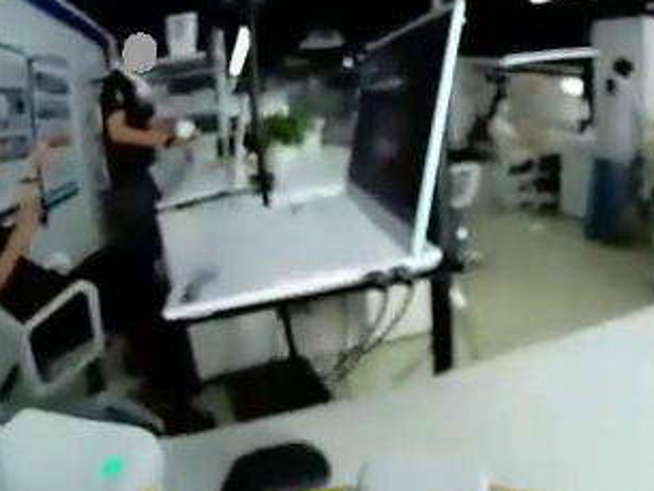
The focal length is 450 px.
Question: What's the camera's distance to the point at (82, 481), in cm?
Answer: The camera is 10 centimeters from the point at (82, 481).

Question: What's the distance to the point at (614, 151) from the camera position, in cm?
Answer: About 282 centimeters.

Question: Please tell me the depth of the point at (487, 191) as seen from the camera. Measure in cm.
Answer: I'd estimate 412 centimeters.

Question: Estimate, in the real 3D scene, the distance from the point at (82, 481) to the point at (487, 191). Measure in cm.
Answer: Roughly 436 centimeters in a straight line.

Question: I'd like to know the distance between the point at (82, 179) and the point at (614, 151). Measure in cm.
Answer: Around 440 centimeters.

